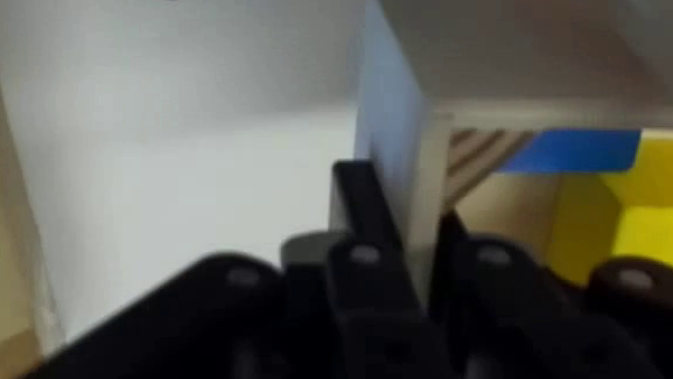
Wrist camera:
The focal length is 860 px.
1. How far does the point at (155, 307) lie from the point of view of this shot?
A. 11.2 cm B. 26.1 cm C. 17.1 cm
A. 11.2 cm
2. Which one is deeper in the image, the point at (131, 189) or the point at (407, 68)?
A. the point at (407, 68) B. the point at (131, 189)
B. the point at (131, 189)
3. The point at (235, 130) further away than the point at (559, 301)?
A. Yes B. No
A. Yes
